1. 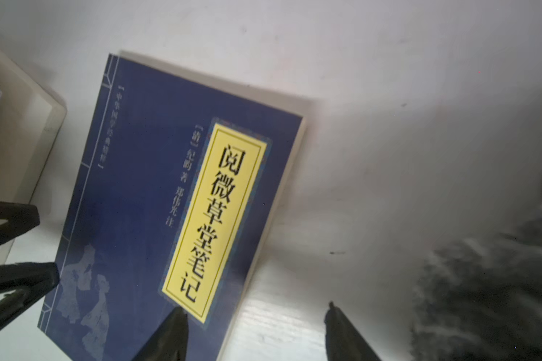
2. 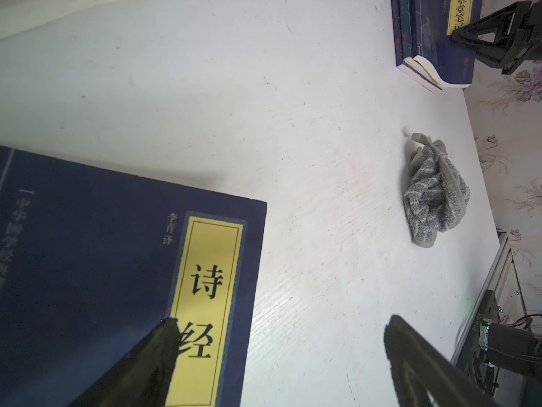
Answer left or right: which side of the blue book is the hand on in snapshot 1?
right
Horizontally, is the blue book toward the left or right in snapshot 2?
left
